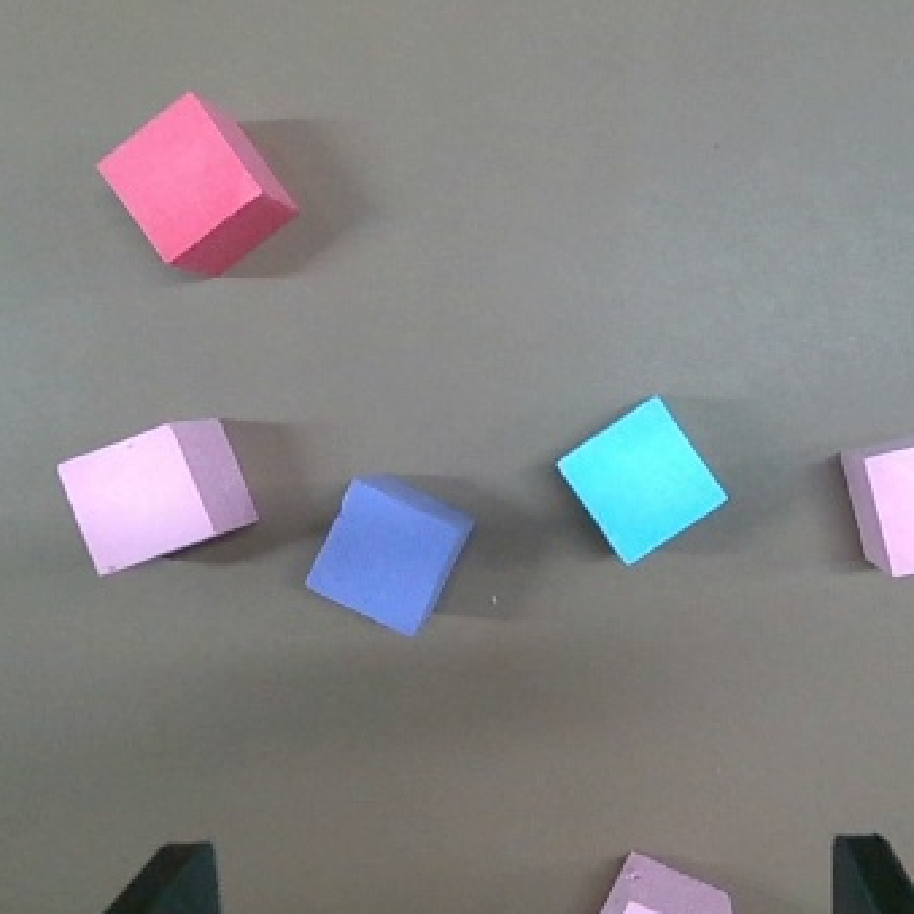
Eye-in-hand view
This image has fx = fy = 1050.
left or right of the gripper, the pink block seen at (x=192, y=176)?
Left.

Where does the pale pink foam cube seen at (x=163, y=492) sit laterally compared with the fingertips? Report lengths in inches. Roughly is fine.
Left 8 inches.

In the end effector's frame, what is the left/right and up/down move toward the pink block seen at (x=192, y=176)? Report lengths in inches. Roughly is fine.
Left 7 inches, up 6 inches.

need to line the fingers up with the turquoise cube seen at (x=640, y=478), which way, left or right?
Right.

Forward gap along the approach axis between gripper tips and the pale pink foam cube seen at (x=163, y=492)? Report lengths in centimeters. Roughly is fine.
35 centimeters.

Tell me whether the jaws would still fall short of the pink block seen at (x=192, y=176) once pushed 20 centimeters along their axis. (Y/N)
Y.

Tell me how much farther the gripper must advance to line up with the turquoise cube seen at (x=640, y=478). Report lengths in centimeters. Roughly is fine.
34 centimeters.

